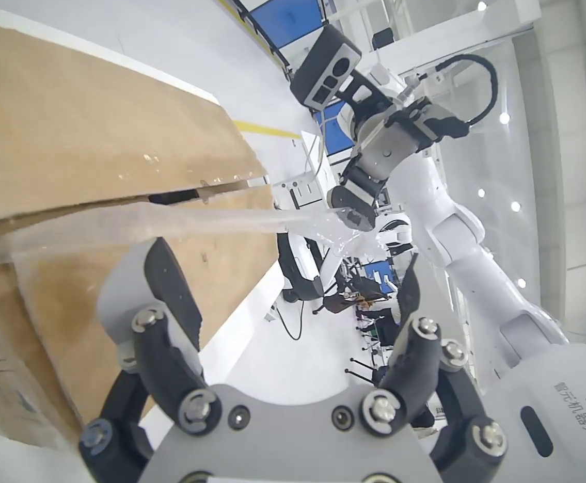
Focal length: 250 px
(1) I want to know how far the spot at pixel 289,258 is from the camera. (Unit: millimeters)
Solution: 1911 millimeters
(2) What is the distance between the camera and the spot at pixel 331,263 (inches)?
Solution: 82.2 inches
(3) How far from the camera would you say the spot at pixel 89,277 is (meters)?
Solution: 0.117 meters
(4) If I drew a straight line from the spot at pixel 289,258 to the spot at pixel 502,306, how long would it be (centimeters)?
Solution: 152.1 centimeters
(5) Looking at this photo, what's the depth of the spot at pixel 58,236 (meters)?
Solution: 0.103 meters
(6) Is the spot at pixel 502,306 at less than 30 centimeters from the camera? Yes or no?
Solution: no
